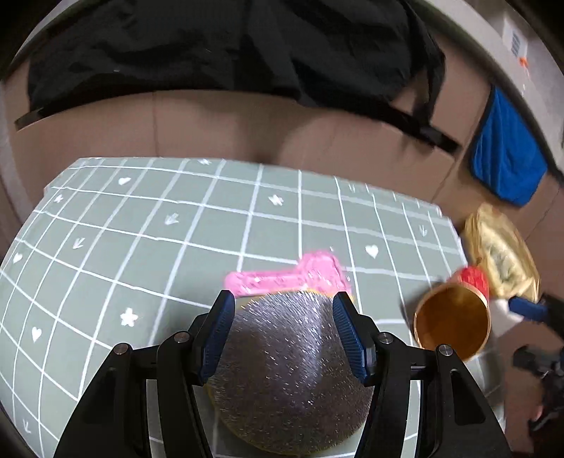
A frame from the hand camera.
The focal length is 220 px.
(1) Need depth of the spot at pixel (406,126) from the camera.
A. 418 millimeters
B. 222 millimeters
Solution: B
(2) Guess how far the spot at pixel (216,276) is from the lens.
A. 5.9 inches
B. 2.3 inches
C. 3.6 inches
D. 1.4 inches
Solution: A
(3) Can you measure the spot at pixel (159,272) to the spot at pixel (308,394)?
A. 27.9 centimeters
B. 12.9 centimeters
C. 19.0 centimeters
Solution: B
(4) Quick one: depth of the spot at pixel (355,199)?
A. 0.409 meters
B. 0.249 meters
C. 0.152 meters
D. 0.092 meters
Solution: B
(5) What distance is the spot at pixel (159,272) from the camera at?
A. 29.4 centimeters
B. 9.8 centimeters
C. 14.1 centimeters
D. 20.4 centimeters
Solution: C
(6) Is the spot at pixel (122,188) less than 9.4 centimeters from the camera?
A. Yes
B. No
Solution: B
